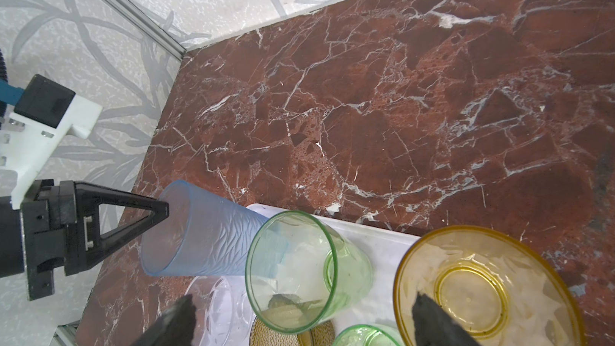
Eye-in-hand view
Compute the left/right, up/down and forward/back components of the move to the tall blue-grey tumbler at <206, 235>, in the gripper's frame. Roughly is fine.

Move 0.09 m left, 0.08 m down and 0.12 m forward.

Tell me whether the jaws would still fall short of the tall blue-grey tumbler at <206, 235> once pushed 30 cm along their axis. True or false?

False

